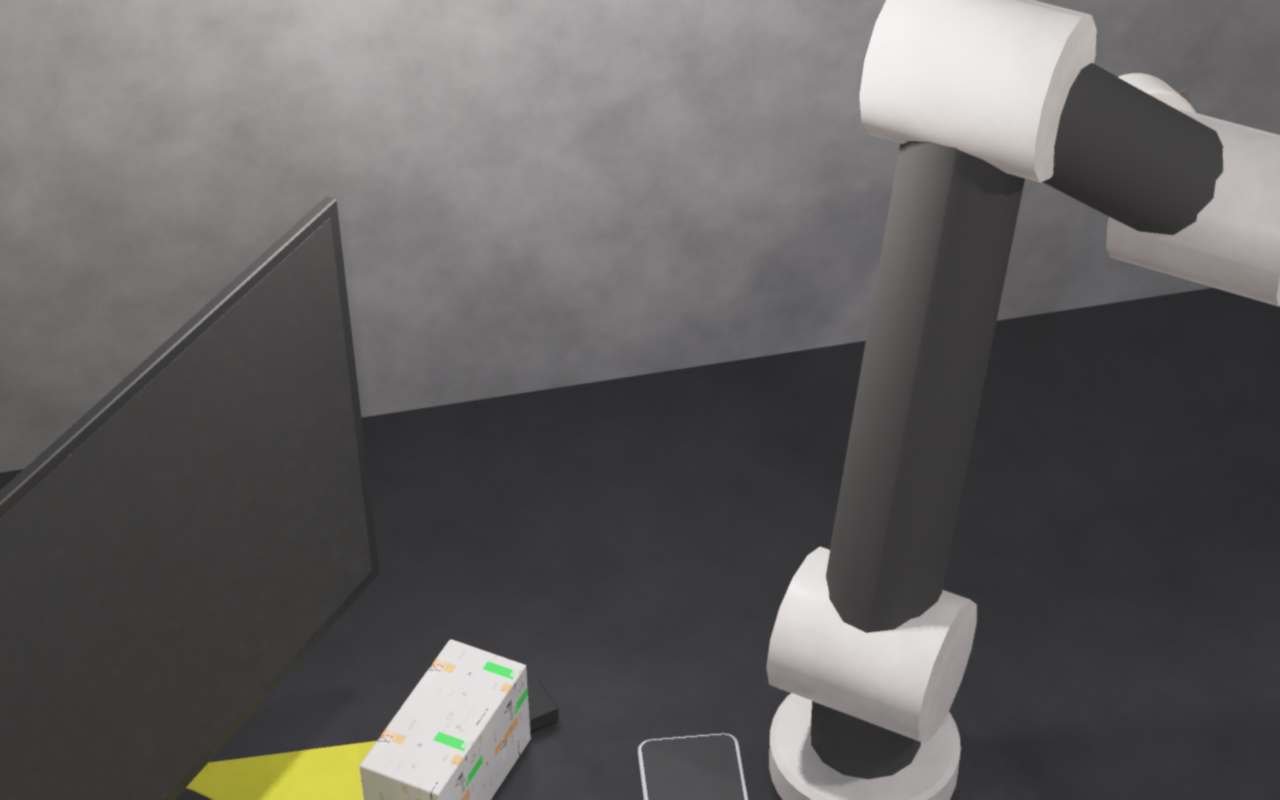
Let me know the depth of the spot at (x=475, y=721). Use metres.
Answer: approximately 1.69 m
How far is the box @ (x=453, y=731) from where the picture was taken (metres)?
Answer: approximately 1.68 m
Let me know the depth of the spot at (x=1228, y=135). Use metres.
Answer: approximately 1.53 m
Which one is more distant from the lens: the spot at (x=505, y=745) or the spot at (x=838, y=453)?
Answer: the spot at (x=838, y=453)
